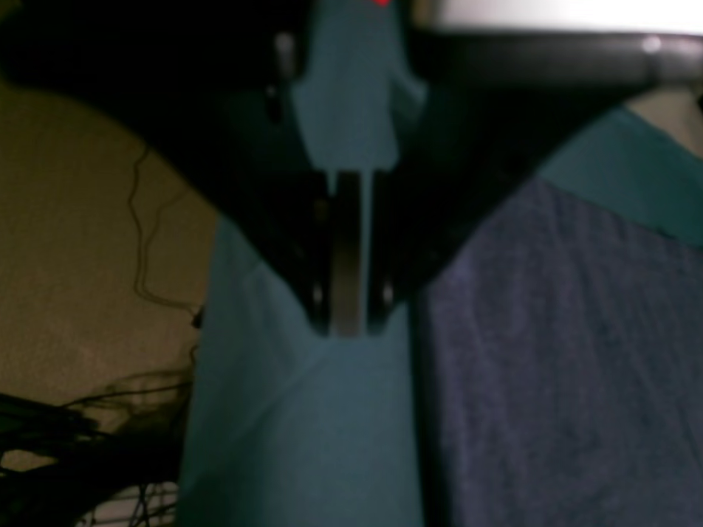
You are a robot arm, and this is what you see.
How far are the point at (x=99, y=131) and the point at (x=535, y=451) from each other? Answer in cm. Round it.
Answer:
101 cm
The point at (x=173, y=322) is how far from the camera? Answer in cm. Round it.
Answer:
81 cm
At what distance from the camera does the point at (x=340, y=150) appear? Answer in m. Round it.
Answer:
0.18 m
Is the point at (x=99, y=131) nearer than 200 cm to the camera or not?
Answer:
yes
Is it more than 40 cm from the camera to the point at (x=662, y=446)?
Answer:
no
